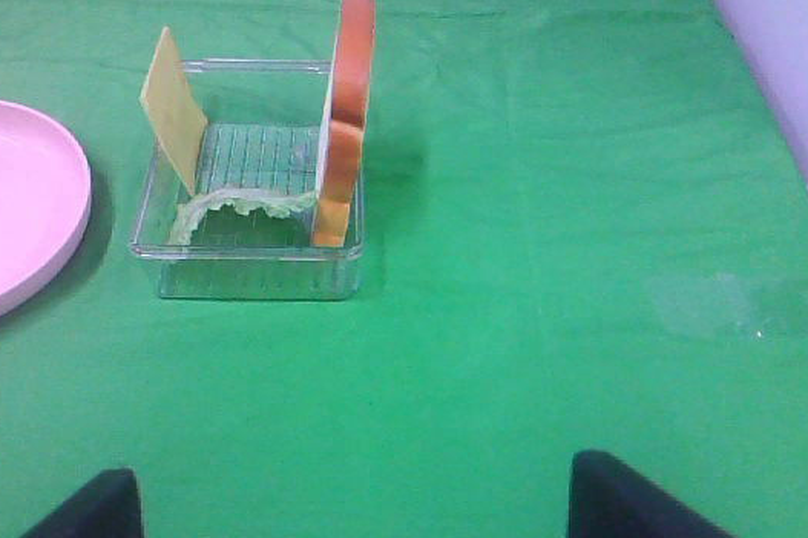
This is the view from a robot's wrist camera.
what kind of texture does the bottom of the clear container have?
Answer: raised parallel ridges
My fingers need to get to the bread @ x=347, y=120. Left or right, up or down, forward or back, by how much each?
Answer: Right by 8 millimetres; up by 22 millimetres; forward by 322 millimetres
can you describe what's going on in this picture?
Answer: a clear plastic bin sits on a green cloth, holding a flat tan square, a frilly pale green leaf and an upright piece with an orange-brown edge. part of a pink dish shows at the left, and two dark gripper tips poke in at the bottom. most of the cloth on the right is empty.
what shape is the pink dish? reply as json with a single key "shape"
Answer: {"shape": "round"}
